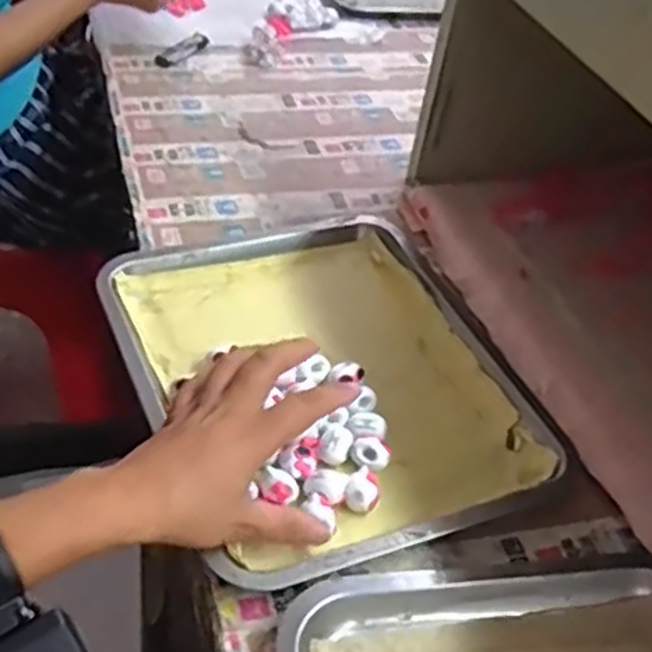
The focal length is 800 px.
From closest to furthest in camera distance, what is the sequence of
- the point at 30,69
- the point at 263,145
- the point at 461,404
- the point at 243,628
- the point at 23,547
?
1. the point at 23,547
2. the point at 243,628
3. the point at 461,404
4. the point at 263,145
5. the point at 30,69

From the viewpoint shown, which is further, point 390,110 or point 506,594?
point 390,110

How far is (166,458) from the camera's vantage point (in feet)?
1.391

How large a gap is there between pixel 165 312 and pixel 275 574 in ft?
0.810

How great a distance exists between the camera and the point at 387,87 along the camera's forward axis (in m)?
0.955

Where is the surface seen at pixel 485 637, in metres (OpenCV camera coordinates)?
(0.090, 0.176, 0.441)

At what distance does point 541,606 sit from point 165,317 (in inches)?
13.30

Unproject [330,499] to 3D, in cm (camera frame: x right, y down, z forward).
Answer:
(0.3, 10.7, 48.7)

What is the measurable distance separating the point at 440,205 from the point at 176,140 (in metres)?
0.270

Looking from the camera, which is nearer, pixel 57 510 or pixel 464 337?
pixel 57 510

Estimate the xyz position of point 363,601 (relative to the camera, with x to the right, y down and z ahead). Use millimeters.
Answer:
(21, 154, 436)

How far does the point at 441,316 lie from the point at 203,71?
467mm

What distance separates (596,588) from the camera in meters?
0.464

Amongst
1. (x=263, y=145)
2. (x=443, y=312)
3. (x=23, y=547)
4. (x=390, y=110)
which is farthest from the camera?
(x=390, y=110)

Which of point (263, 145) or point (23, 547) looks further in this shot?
point (263, 145)

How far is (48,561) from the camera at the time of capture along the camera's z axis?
37.9 centimetres

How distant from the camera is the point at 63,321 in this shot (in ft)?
3.918

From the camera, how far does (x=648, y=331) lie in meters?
0.662

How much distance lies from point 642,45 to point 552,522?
0.317 metres

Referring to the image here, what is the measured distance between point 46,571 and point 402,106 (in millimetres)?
690

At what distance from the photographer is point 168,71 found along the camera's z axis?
92.2 centimetres

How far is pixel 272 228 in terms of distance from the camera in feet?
2.326

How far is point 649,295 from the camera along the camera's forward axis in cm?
70.6
